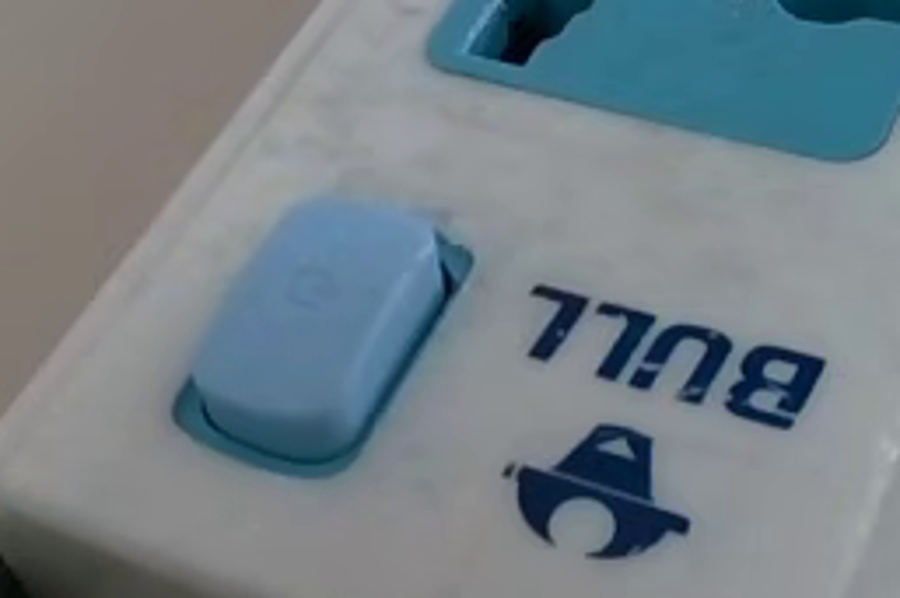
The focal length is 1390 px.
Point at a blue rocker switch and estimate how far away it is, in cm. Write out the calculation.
Location: (309, 326)
Edge pixels: (239, 457), (394, 207)
Size in the image = sqrt((394 - 239)^2 + (457 - 207)^2) = 294 px
Actual size ≈ 1.8 cm
Depth = focal length * actual size / size in the image = 1390 * 1.8 / 294 = 8.5 cm
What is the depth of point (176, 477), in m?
0.081
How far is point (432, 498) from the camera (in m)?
0.077
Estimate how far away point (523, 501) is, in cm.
7.6
